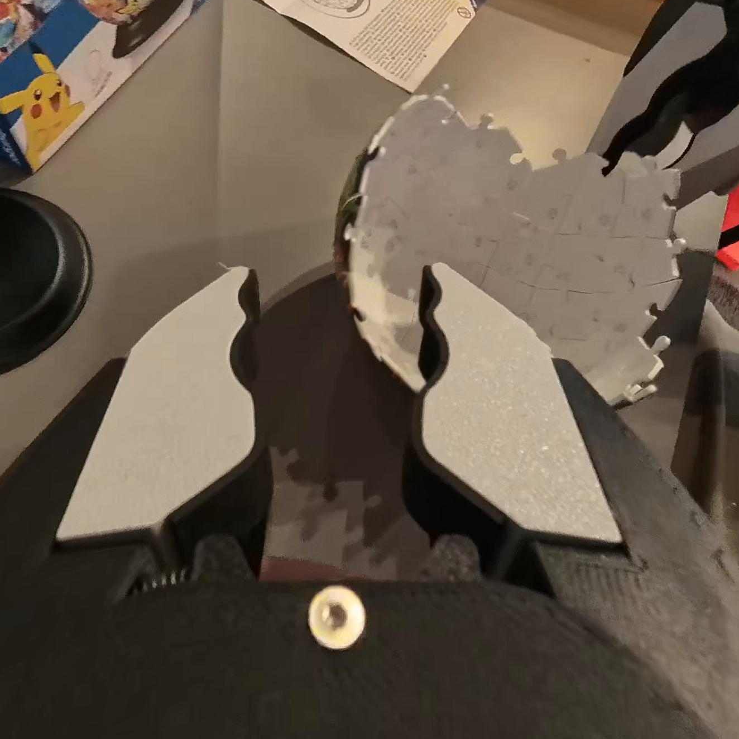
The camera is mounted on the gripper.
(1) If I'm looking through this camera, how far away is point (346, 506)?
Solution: 0.197 m
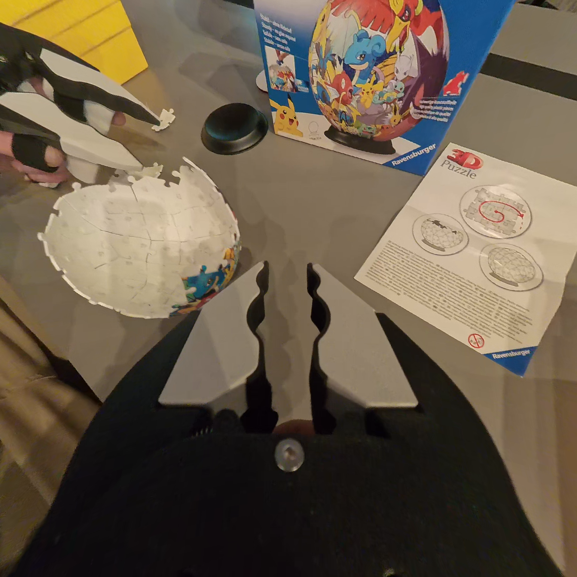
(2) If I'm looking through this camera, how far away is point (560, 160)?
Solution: 0.257 m
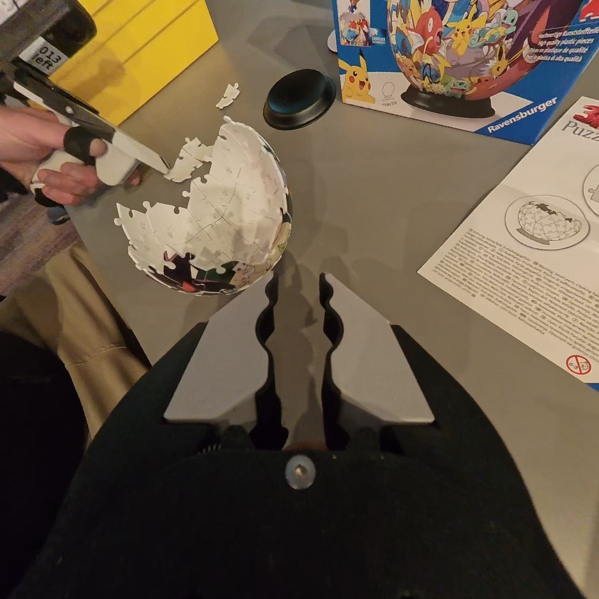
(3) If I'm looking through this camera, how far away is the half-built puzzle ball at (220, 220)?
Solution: 0.187 m
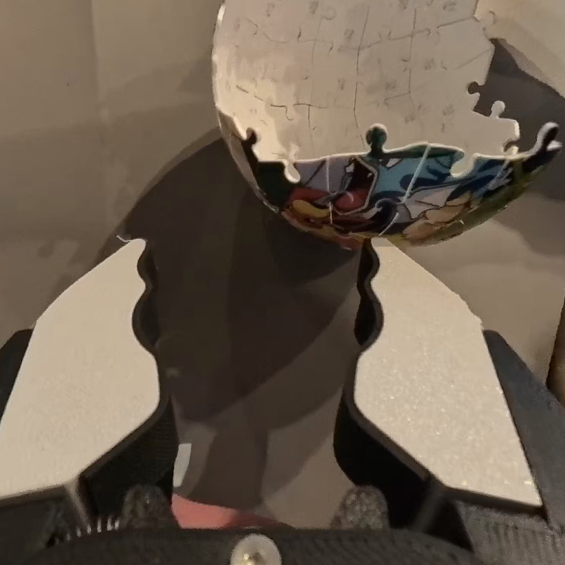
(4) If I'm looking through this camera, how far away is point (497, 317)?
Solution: 0.217 m
